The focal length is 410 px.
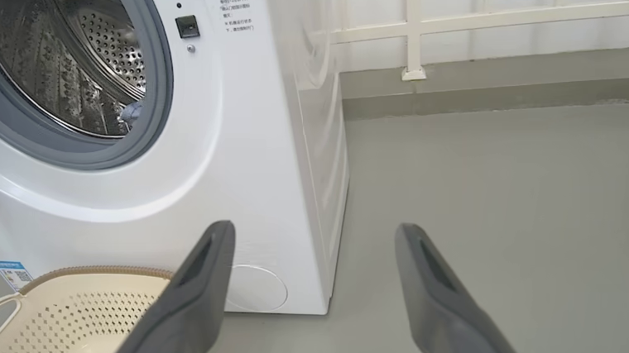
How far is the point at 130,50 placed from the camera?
0.715 meters

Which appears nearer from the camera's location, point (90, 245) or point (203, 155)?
point (203, 155)

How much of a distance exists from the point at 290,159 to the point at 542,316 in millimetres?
429

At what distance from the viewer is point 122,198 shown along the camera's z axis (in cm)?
56.2

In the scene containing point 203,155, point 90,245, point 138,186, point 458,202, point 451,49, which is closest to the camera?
point 203,155

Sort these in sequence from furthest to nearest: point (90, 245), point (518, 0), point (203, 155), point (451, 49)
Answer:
point (451, 49)
point (518, 0)
point (90, 245)
point (203, 155)

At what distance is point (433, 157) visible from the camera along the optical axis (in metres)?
0.953

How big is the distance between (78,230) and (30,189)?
91 mm

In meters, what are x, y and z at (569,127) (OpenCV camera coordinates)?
(0.608, -0.116, 0.972)

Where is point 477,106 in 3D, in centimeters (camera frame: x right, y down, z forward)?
(44.3, -19.0, 110.5)

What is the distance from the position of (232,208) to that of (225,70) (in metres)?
0.183

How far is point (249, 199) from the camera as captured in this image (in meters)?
0.507

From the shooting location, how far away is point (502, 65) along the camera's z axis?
119.3 cm

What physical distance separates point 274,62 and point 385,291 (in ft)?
1.390

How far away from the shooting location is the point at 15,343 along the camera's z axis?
569 mm

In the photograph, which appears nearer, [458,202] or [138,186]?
[138,186]

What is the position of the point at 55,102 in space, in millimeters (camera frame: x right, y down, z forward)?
(-397, -113, 607)

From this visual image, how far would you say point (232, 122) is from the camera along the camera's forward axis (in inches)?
17.66

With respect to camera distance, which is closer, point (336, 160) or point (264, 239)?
point (264, 239)

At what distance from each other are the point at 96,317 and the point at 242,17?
539mm

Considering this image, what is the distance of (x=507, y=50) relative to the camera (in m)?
1.208

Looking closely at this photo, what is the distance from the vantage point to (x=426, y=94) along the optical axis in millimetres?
1102

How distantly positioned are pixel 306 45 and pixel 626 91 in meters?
0.948
